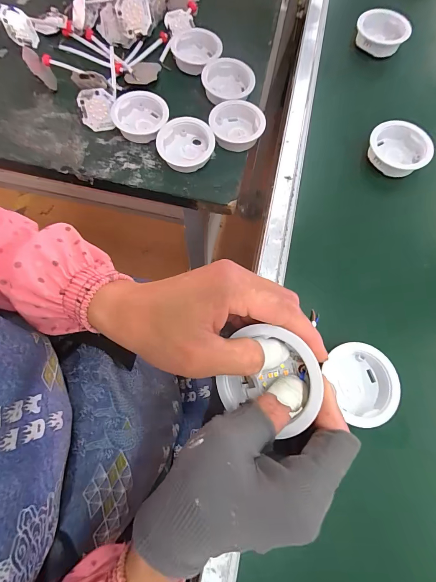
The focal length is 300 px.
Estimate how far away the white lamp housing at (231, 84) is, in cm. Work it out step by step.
Endpoints: (201, 81), (255, 81)
True size: about 7.7 cm
Size in the image = 255 - 201 = 54 px
Distance = focal length * true size / size in the image = 300 * 7.7 / 54 = 42.8 cm
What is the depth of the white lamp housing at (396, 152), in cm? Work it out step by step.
Endpoints: (367, 149), (434, 149)
True size: about 8.2 cm
Size in the image = 434 - 367 = 67 px
Distance = focal length * true size / size in the image = 300 * 8.2 / 67 = 36.7 cm
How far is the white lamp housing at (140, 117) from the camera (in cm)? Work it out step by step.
Endpoints: (110, 115), (169, 115)
True size: about 7.8 cm
Size in the image = 169 - 110 = 59 px
Distance = focal length * true size / size in the image = 300 * 7.8 / 59 = 39.7 cm
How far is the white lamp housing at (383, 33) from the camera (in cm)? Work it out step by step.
Endpoints: (356, 32), (411, 32)
True size: about 8.0 cm
Size in the image = 411 - 356 = 55 px
Distance = focal length * true size / size in the image = 300 * 8.0 / 55 = 43.6 cm
